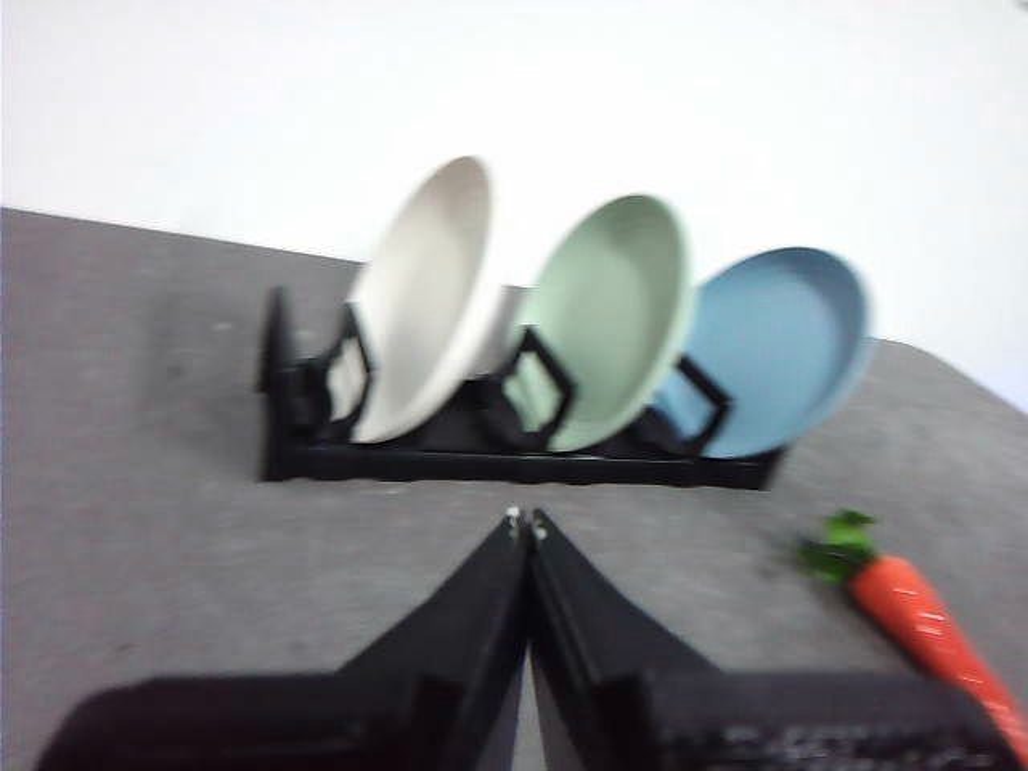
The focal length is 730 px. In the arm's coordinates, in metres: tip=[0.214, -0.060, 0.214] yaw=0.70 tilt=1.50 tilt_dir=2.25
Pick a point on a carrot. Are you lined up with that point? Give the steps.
Carrot: at (916, 619)
Spot straight below the gripper: below the image
Gap right in the image ≈ 0.310 m
Gap up in the image ≈ 0.267 m
Image right, in the arm's axes = (cos(yaw), sin(yaw)) = (cos(0.70), sin(0.70)) = (0.765, 0.644)
Image up, in the arm's axes = (-sin(yaw), cos(yaw)) = (-0.644, 0.765)
Move = gap right · image right + gap up · image up = 0.310 · (0.765, 0.644) + 0.267 · (-0.644, 0.765) = (0.065, 0.404) m
Target = tip + move = (0.214, -0.060) + (0.065, 0.404) = (0.279, 0.344) m
Distance to move = √(0.065² + 0.404²) = 0.409 m
Lined up (within 0.02 m)? 0.409 ≥ 0.02, so no
